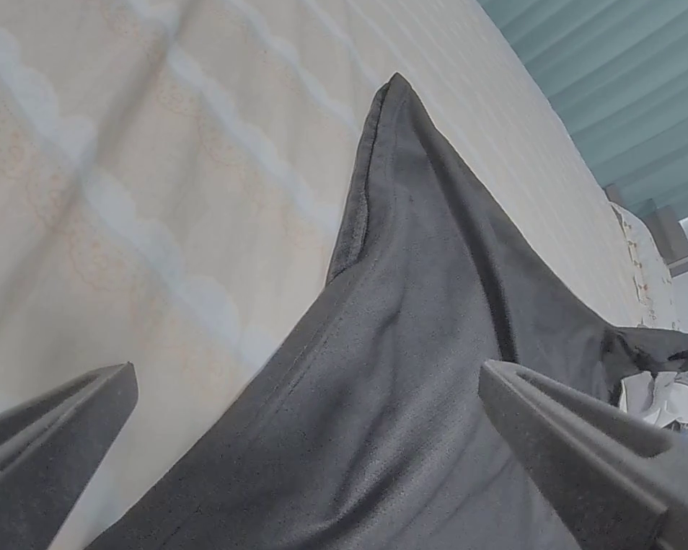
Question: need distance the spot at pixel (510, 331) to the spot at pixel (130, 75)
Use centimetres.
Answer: 29.4 centimetres

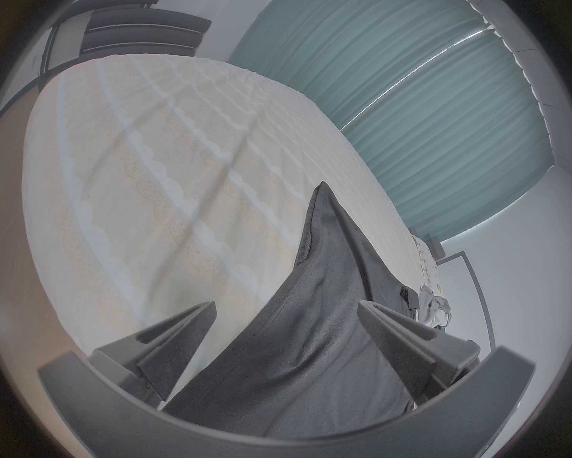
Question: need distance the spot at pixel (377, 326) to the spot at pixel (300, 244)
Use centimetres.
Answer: 13.7 centimetres

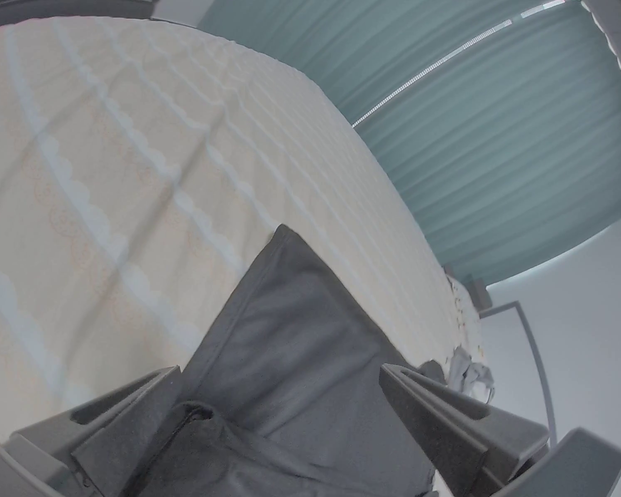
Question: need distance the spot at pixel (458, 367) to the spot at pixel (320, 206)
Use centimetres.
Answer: 69.3 centimetres

